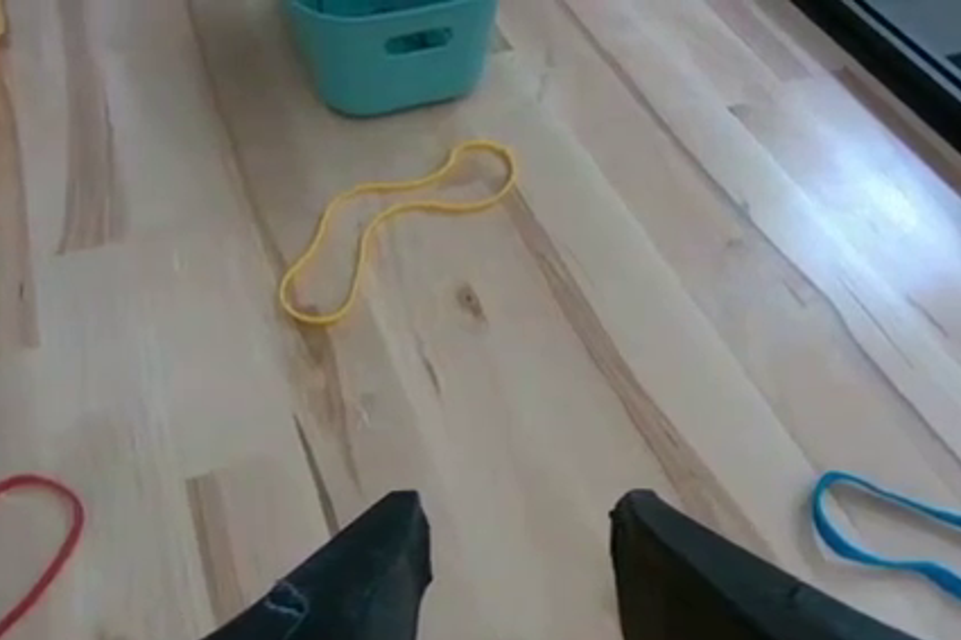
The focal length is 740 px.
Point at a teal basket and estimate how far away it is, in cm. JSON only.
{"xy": [396, 53], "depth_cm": 34.6}
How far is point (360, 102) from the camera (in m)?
0.36
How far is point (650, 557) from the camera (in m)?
0.09
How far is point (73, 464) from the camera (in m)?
0.27
